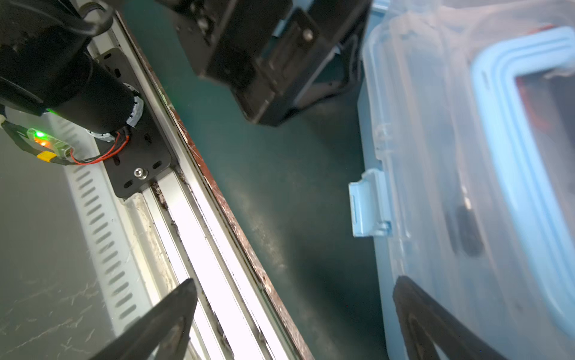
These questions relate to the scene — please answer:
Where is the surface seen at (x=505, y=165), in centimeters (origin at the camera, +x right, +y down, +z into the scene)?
(8.6, -0.5, 8.0)

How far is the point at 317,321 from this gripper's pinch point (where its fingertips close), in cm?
11.7

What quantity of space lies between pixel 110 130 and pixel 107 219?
9.3 cm

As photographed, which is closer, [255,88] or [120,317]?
[255,88]

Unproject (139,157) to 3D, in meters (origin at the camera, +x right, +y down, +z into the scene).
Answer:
(-0.172, -0.022, 0.232)

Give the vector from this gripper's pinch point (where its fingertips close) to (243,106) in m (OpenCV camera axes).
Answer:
(-0.022, -0.083, 0.001)

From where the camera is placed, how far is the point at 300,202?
0.21 metres

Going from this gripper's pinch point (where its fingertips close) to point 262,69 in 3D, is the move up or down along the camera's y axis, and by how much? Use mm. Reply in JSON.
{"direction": "up", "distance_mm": 96}

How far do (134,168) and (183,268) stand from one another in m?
0.12

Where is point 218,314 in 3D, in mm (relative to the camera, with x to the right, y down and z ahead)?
(-66, 120, 191)

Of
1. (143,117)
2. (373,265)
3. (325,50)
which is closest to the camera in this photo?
(325,50)

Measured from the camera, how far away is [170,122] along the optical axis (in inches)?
9.95

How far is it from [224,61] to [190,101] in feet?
0.69

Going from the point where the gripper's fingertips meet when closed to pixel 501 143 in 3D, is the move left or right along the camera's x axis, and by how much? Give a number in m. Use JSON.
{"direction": "right", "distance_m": 0.085}

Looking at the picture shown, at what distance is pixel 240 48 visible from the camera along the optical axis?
85 millimetres

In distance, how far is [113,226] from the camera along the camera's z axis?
0.733 ft

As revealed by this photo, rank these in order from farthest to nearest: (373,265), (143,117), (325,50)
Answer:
(143,117)
(373,265)
(325,50)

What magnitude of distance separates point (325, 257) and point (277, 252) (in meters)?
0.05

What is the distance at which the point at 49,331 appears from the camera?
198 millimetres

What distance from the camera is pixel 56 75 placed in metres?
0.15

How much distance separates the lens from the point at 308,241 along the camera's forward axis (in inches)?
8.03

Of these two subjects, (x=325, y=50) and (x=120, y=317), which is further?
(x=120, y=317)

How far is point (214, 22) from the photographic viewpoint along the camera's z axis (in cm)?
7.9

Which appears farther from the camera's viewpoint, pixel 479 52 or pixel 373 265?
pixel 373 265

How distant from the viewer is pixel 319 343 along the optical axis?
180 mm

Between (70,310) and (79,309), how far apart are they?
0.01 metres

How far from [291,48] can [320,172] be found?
5.87 inches
